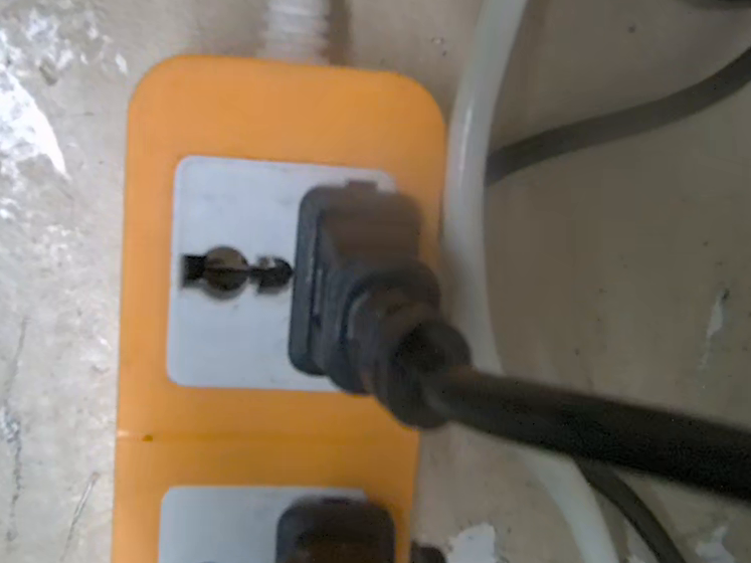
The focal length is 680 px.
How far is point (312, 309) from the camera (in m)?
0.096
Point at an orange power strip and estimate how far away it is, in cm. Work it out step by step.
Pixel: (248, 109)
Endpoints: (118, 434), (416, 445)
Span in pixels = sqrt((416 - 118)**2 + (445 - 434)**2) = 298 px
Physical span ~ 4.7 cm
Depth = focal length * physical span / span in pixels = 680 * 4.7 / 298 = 10.7 cm
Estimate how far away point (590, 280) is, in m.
0.142
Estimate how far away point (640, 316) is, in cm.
14.5
